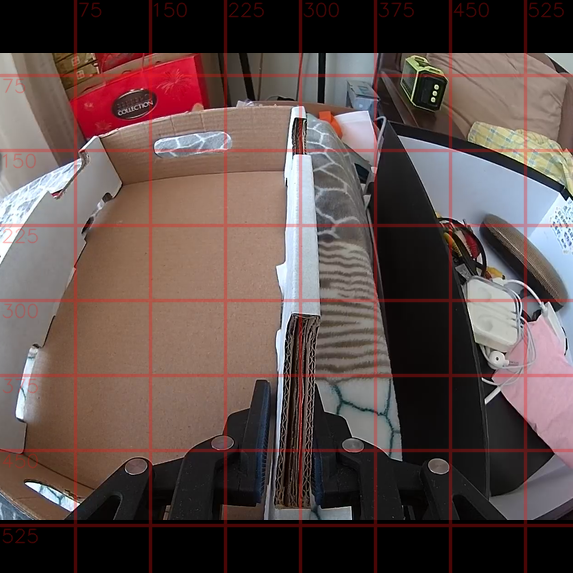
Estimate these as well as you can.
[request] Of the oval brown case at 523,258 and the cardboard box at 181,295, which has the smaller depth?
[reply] The cardboard box
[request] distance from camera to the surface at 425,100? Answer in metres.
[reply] 0.386 meters
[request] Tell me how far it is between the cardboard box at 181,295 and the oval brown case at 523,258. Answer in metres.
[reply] 0.355 meters
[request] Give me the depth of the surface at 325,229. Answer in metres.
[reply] 0.189 meters
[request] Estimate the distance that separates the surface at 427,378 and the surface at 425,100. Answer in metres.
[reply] 0.493 meters
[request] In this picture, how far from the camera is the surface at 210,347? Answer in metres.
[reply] 0.139 meters
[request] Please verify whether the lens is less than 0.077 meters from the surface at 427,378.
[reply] No
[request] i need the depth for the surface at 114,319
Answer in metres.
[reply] 0.148 meters
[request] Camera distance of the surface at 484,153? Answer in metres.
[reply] 0.236 meters
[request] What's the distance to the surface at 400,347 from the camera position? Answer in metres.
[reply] 0.190 meters
